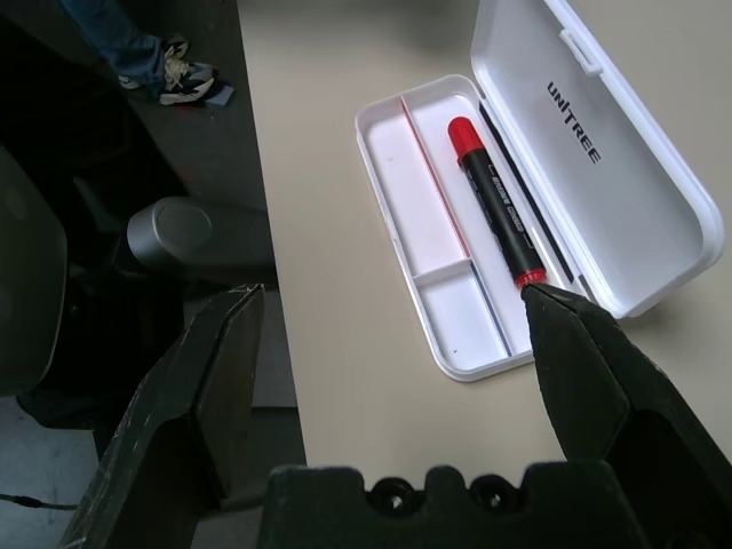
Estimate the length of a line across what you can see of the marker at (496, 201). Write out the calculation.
Real span: about 1.7 cm
Edges: (483, 208), (508, 195)
Span in the image = sqrt((508 - 483)^2 + (208 - 195)^2) = 28 px
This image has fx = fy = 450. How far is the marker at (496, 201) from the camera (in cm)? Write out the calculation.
Distance = focal length * real span / span in the image = 450 * 1.7 / 28 = 27.3 cm
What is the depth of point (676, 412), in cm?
7.3
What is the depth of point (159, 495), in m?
0.071
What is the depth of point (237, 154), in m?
1.356
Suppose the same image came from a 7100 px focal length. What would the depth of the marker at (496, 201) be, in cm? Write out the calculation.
Distance = focal length * real span / span in the image = 7100 * 1.7 / 28 = 431.1 cm
